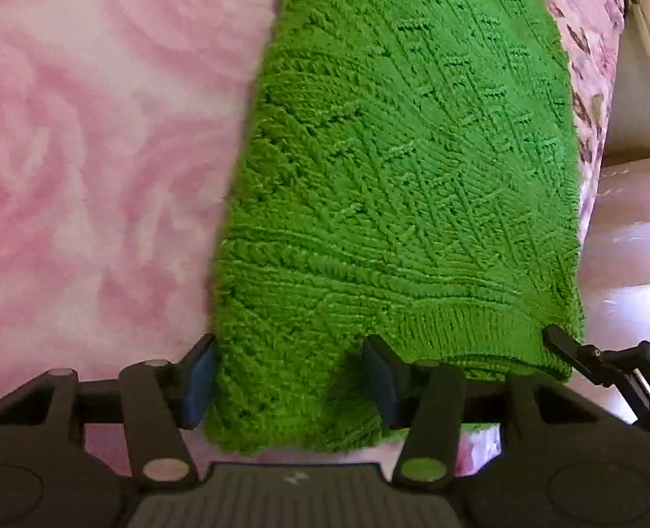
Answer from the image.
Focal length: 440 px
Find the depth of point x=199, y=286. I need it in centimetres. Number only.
16.2
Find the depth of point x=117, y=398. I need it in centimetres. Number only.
8.7
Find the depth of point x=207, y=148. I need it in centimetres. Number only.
17.0
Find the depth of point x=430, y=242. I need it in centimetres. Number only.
18.8
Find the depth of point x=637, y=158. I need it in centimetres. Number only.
103.2
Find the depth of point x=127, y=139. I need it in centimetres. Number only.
15.2
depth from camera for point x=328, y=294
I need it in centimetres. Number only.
15.4
